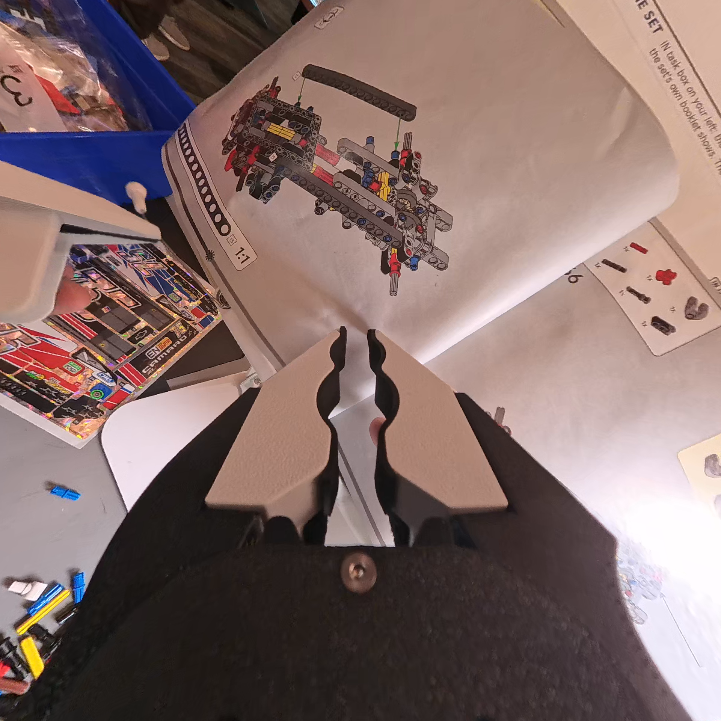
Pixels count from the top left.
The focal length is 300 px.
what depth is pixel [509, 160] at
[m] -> Approximately 0.129 m.
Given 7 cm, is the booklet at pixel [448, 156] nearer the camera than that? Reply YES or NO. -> NO
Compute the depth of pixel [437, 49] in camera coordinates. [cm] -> Looks like 13.8 cm.
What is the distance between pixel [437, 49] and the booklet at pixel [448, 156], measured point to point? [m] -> Straight line: 0.051 m.
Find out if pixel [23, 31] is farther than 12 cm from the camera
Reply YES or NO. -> YES
